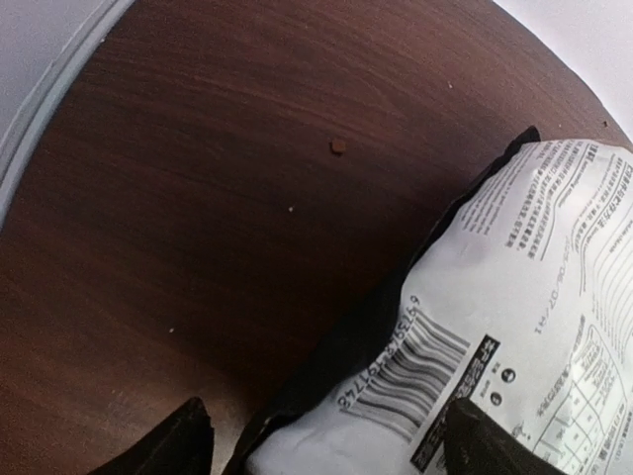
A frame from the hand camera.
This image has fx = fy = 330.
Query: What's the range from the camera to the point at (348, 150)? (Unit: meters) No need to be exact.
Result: Roughly 0.19 m
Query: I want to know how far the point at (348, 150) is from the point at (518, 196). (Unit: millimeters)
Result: Roughly 97 mm
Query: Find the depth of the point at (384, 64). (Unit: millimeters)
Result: Roughly 204 mm
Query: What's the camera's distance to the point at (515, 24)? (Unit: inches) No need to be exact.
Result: Roughly 11 in
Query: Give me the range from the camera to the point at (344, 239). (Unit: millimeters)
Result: Roughly 177 mm
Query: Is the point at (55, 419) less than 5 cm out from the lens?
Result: No
